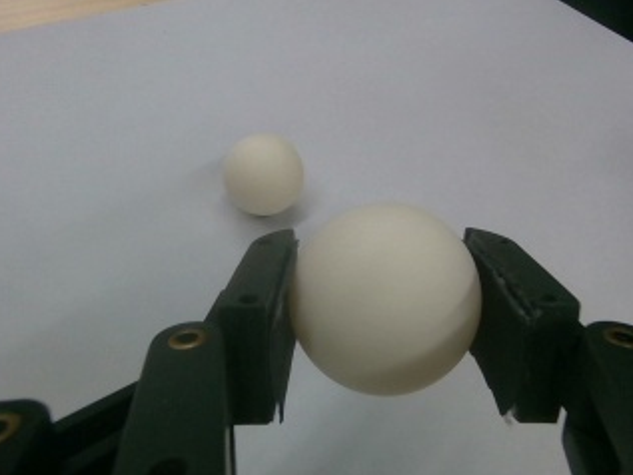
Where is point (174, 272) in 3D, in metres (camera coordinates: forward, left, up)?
(0.202, 0.065, -0.016)

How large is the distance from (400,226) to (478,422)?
0.490 feet

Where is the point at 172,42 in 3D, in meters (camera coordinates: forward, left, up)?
(0.298, 0.097, 0.132)

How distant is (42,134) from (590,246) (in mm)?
316

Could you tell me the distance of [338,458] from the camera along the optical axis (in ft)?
0.549

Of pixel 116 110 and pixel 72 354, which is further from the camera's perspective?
pixel 116 110

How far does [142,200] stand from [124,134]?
4.9 centimetres

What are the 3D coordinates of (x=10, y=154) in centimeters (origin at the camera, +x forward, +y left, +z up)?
(22.4, 15.4, 4.2)

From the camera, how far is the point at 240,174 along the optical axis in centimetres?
20.3

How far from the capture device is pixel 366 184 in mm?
252

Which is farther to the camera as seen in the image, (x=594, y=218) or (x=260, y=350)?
(x=594, y=218)

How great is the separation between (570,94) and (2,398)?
41.2 cm

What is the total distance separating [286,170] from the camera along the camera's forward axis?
206 millimetres

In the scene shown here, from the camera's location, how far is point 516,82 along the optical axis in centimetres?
34.4

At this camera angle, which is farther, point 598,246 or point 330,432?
point 598,246

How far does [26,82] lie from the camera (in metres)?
0.254

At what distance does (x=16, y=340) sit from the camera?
6.87 inches

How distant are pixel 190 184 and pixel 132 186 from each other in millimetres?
28

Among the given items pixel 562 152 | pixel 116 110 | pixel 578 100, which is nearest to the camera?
pixel 116 110

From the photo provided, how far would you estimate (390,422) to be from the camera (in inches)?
7.00

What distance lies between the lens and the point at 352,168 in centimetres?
25.8

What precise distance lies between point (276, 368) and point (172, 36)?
292 millimetres

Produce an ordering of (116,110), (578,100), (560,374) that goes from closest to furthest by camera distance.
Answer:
(560,374)
(116,110)
(578,100)
